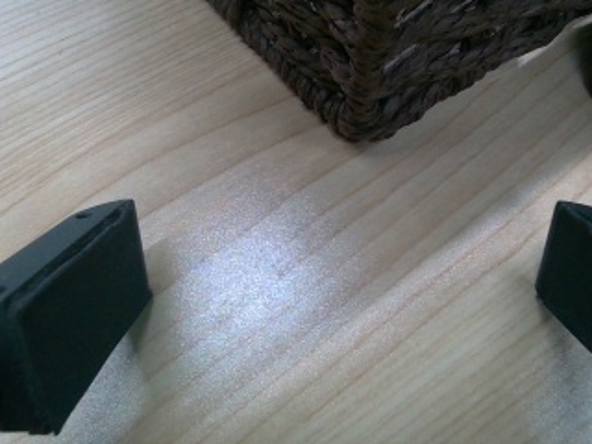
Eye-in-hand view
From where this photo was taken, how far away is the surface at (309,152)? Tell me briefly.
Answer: About 11.0 cm.
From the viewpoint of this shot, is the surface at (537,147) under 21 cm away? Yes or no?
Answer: Yes.
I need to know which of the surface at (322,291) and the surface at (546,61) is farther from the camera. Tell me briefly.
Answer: Probably the surface at (546,61).
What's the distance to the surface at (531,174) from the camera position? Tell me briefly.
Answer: The depth is 10.6 cm.
